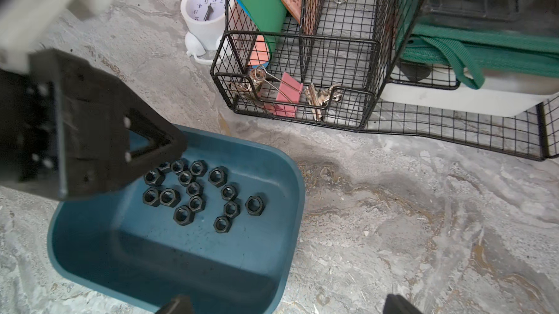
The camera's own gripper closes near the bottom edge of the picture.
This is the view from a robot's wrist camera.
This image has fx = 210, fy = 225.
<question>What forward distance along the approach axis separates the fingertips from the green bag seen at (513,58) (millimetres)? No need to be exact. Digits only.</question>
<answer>147</answer>
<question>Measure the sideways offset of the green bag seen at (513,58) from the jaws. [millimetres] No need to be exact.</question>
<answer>right by 190</answer>
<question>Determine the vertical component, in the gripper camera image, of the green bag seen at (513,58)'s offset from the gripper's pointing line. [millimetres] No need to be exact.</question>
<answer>up by 98</answer>
